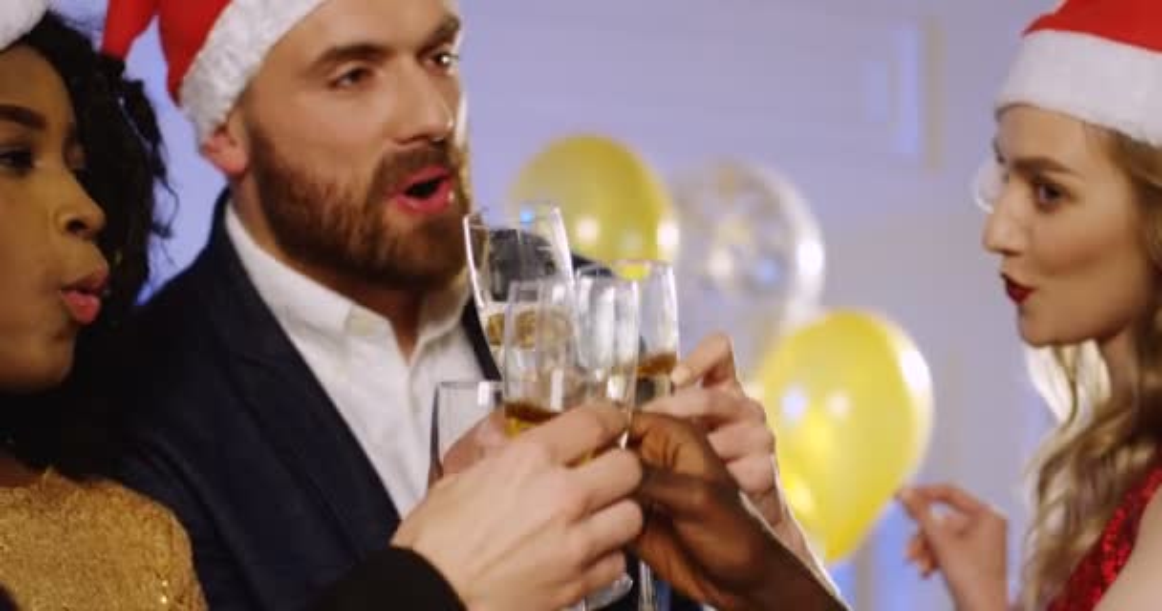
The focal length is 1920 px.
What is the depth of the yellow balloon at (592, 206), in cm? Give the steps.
Endpoints: (536, 152), (673, 260)
True size ≈ 32.5 cm
Size in the image = √((673 − 536)² + (260 − 152)²) = 174 px
Distance from the camera = focal length × true size ÷ size in the image = 1920 × 32.5 ÷ 174 = 358.6 cm
